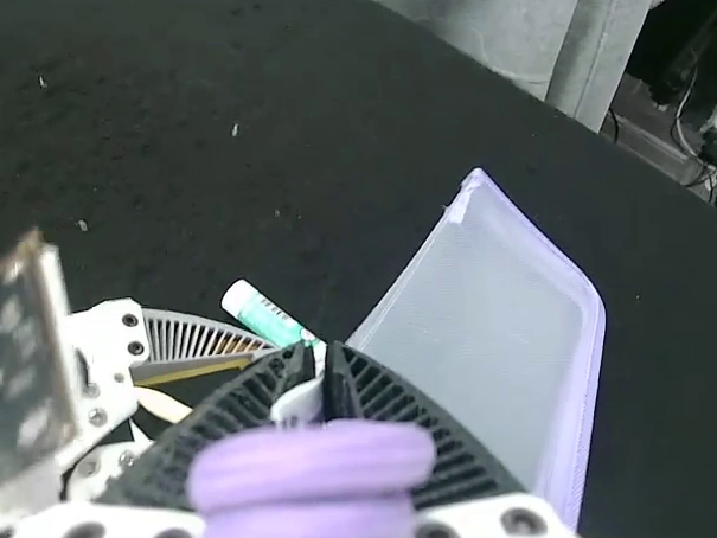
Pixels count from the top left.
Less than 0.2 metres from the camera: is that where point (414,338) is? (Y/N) N
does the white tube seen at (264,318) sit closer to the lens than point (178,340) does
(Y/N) N
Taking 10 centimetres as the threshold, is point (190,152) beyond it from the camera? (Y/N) Y
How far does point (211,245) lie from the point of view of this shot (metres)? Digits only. 0.340
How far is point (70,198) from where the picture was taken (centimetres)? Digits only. 34.3
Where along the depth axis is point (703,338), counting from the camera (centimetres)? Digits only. 34.9
